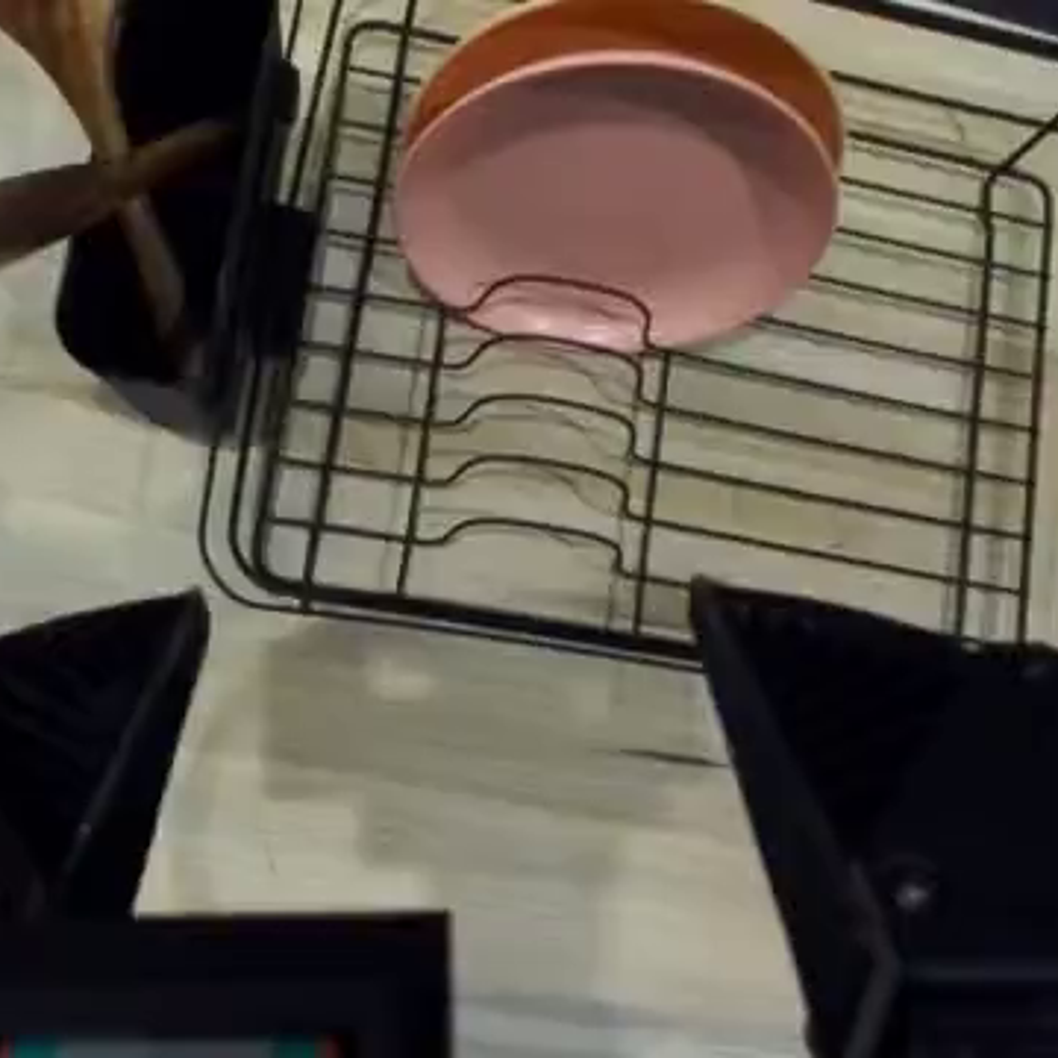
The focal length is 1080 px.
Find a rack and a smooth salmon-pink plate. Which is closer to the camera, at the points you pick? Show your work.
Rack: pixel (483, 483), depth: about 50.2 cm
Smooth salmon-pink plate: pixel (618, 186), depth: about 43.4 cm
Comparison: 43.4 < 50.2
Answer: smooth salmon-pink plate
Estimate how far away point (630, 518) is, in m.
0.508
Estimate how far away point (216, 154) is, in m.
0.409
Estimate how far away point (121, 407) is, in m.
0.482
